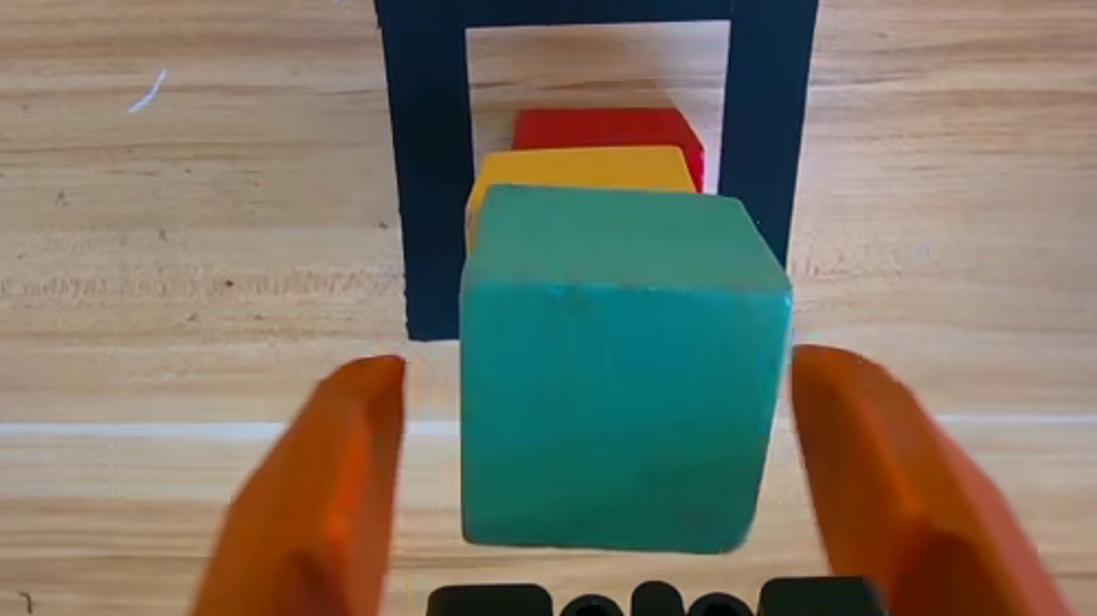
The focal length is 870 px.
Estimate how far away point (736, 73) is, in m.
0.21
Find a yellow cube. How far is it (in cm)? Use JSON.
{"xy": [578, 165], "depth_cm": 17.0}
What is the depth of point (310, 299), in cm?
23.5
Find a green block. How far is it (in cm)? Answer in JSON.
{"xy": [626, 312], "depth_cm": 10.4}
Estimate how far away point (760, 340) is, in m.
0.10
